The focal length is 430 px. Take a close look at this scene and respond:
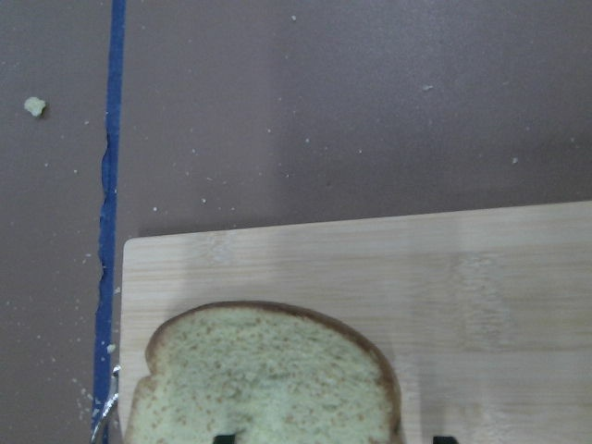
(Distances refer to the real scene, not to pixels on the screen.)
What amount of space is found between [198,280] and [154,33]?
0.150 metres

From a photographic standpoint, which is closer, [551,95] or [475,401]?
[475,401]

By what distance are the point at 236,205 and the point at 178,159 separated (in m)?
0.044

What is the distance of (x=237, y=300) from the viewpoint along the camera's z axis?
0.192m

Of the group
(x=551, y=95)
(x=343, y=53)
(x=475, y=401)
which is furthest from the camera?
(x=343, y=53)

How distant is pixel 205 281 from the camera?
0.197 m

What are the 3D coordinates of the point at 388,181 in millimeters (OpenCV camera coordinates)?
(43, -18, 200)

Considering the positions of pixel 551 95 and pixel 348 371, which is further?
pixel 551 95

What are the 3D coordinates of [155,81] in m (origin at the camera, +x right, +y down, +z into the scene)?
(-0.080, -0.079, 0.243)

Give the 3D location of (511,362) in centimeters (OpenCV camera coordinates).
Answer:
(8.1, 5.3, 16.1)

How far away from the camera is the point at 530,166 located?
0.185 metres

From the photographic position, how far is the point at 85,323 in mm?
230

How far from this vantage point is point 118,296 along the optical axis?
0.227 metres

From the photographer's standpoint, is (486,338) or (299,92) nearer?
(486,338)

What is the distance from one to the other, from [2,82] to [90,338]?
177 mm

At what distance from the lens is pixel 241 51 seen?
232mm

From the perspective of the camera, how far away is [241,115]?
0.226 meters

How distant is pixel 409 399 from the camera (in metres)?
0.167

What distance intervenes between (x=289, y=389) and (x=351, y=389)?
2.4 cm

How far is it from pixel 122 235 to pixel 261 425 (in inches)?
4.99

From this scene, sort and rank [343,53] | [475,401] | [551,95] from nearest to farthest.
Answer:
[475,401]
[551,95]
[343,53]

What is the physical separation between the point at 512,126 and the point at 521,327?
0.088m

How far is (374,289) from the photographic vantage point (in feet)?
0.583
